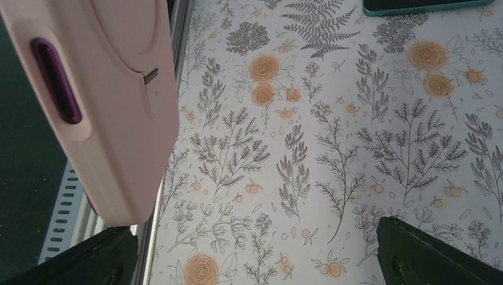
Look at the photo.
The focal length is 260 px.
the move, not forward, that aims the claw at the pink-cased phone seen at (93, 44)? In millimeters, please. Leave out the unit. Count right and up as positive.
-40, 67
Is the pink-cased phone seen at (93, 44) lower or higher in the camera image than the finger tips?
higher
